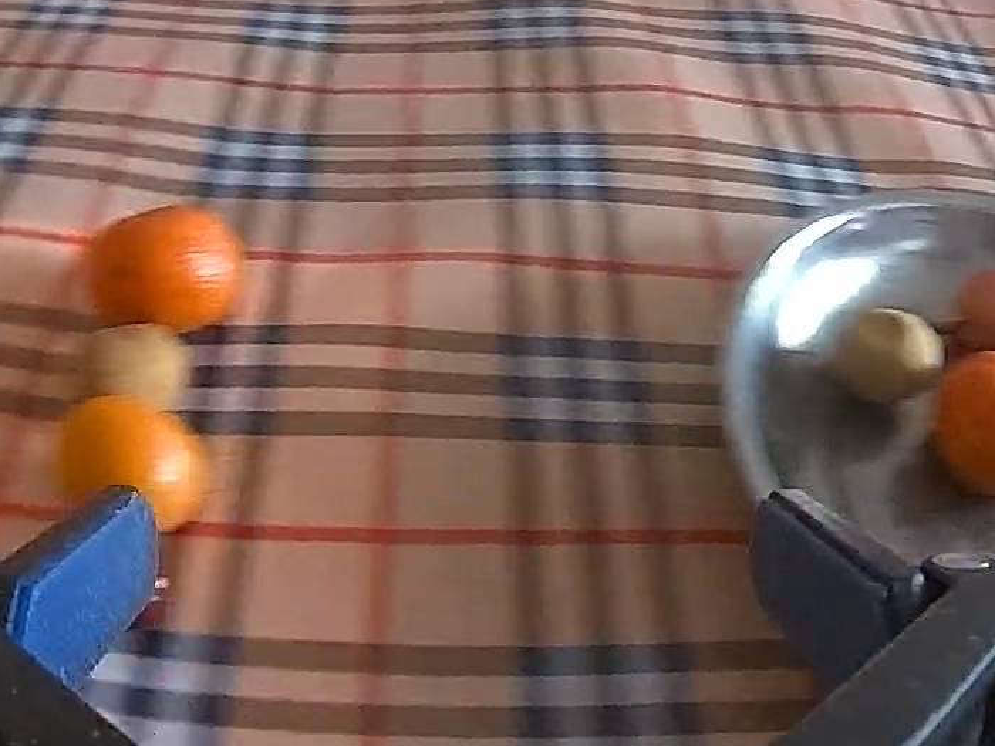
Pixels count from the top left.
[request] Would the tangerine seen at (165, 267) go between two walls 9.8 centimeters apart? Write 1 for yes and 0 for no.
[reply] 1
[request] What's the z-distance of the tangerine seen at (165, 267) from the camera, in cm? Tell me briefly.
[reply] Roughly 27.3 centimeters from the viewpoint.
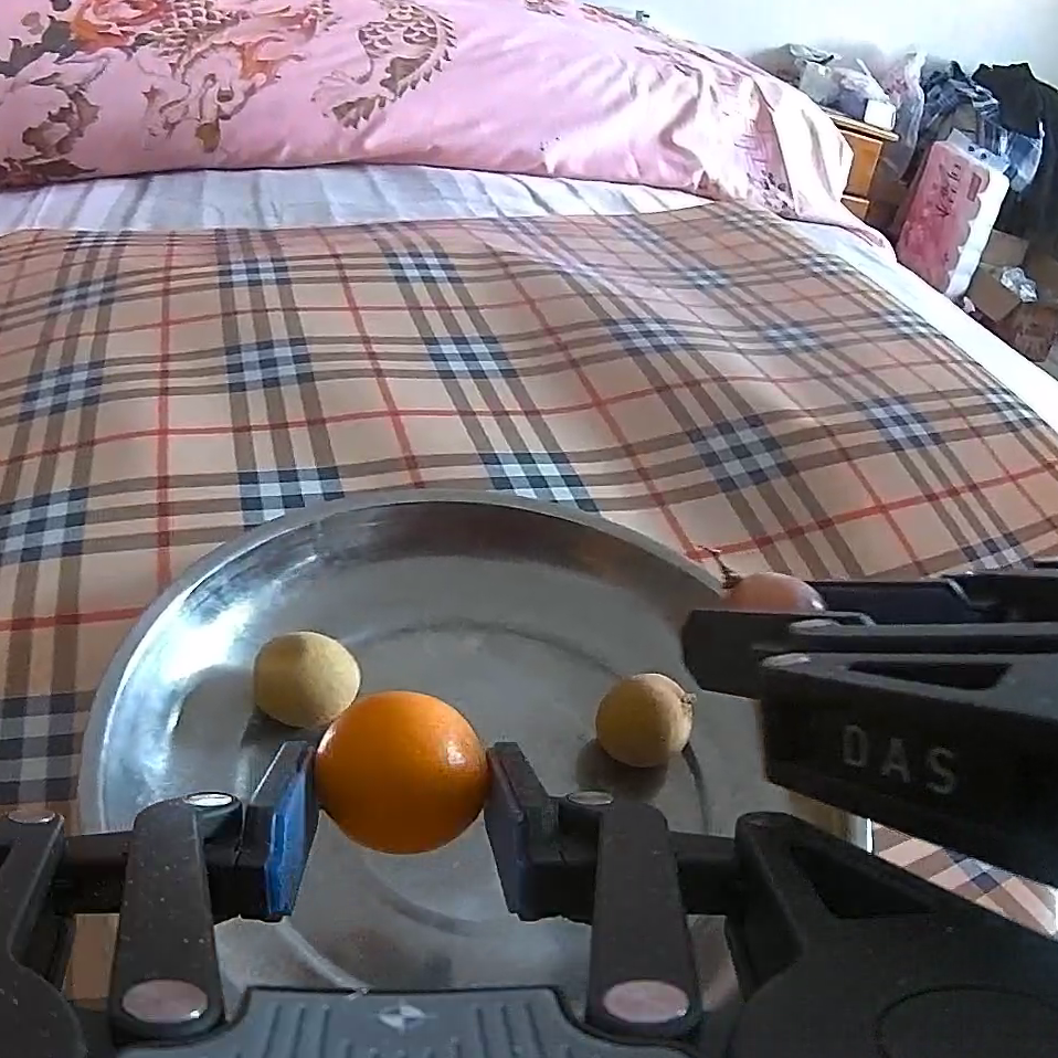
[request] What's the z-distance of the small orange seen at (402, 770) from the camera, in cm? Tell me briefly.
[reply] Roughly 13.7 centimeters from the viewpoint.
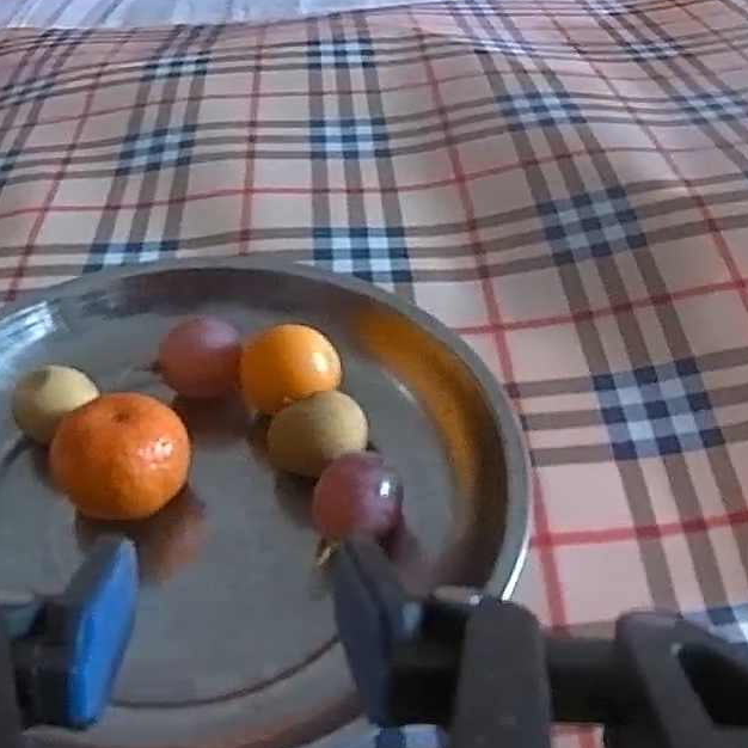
[request] What's the z-distance of the tangerine seen at (122, 452) from the camera, in cm? Tell me briefly.
[reply] Roughly 26.7 centimeters from the viewpoint.
